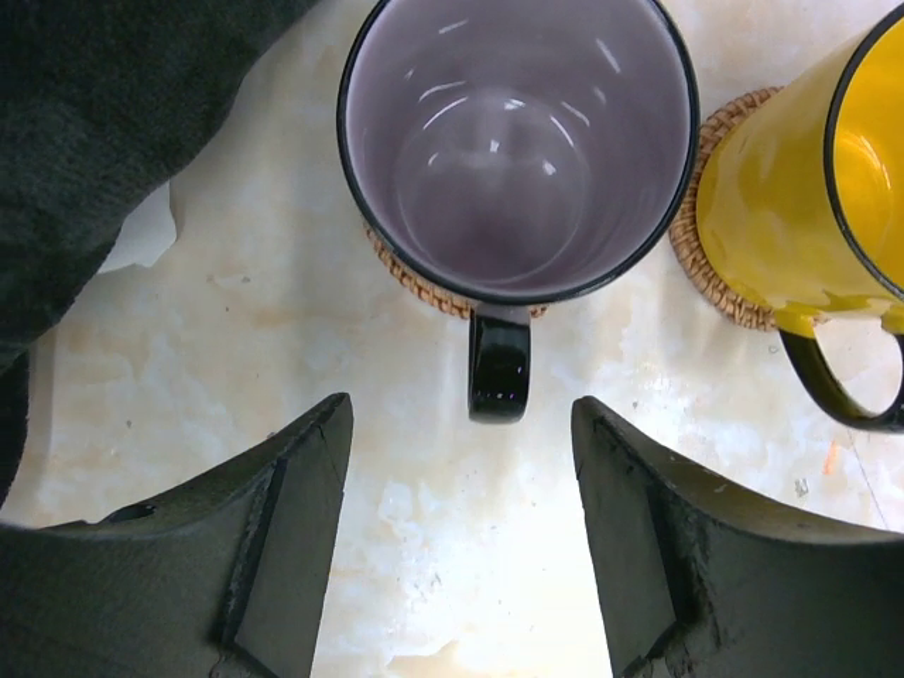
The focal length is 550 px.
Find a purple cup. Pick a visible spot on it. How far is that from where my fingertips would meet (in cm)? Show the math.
Where the fingertips would meet: pixel (462, 411), depth ≈ 14.9 cm
Purple cup: pixel (519, 133), depth ≈ 20.9 cm
Ahead = object depth - fingertip depth = 20.9 - 14.9 = 6.0 cm
Right of the fingertips ≈ 2.2 cm
Down from the fingertips ≈ -9.8 cm
Straight-line distance = sqrt(ahead^2 + right^2 + down^2) = sqrt(6.0^2 + 2.2^2 + (-9.8)^2) = 11.7 cm
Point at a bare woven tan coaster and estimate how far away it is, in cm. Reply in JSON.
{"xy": [745, 314], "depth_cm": 22.7}
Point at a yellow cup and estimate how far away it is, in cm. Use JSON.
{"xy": [801, 187], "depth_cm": 14.9}
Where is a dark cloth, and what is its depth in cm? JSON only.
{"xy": [117, 88], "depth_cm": 12.0}
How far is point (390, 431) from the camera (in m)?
0.229
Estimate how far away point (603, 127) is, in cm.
17.9
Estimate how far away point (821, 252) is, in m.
0.151
